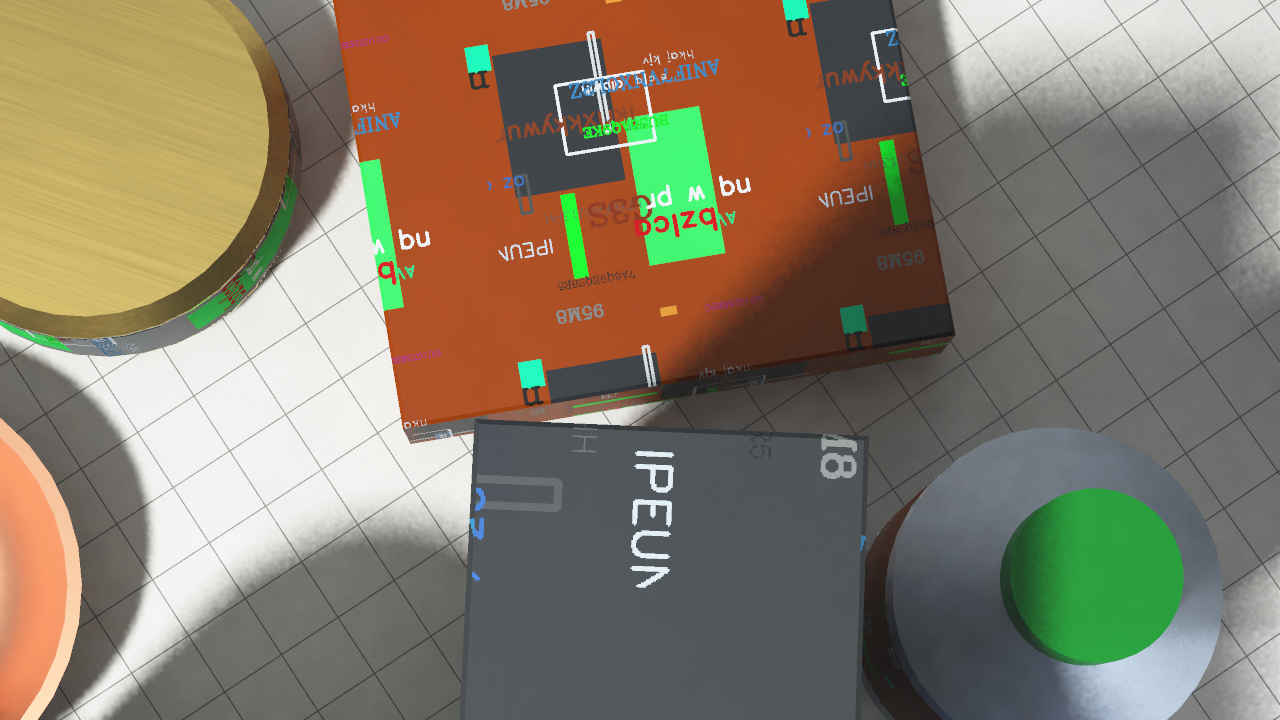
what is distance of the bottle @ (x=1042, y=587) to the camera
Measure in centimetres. 51.4 centimetres
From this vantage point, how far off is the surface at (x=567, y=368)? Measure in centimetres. 63.2 centimetres
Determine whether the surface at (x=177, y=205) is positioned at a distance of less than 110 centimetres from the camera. yep
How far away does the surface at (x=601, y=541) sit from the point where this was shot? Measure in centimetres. 43.7 centimetres
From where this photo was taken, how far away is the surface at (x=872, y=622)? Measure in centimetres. 59.7 centimetres
